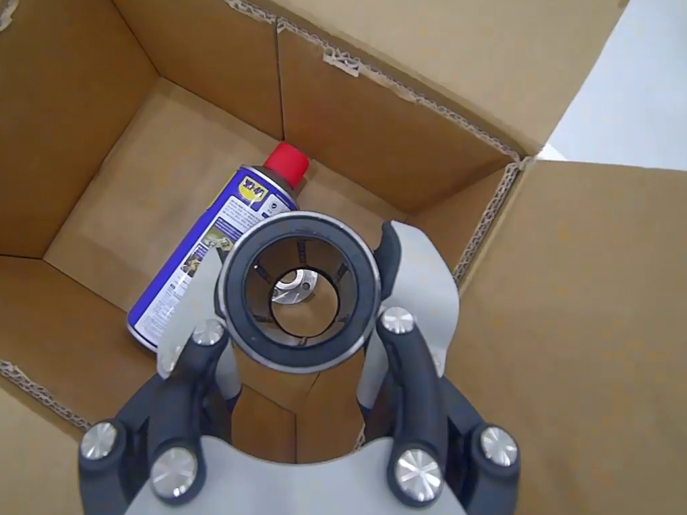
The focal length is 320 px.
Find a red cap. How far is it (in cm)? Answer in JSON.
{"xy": [286, 161], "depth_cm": 27.7}
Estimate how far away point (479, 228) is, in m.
0.167
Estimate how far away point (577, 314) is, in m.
0.119
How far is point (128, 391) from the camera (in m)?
0.201
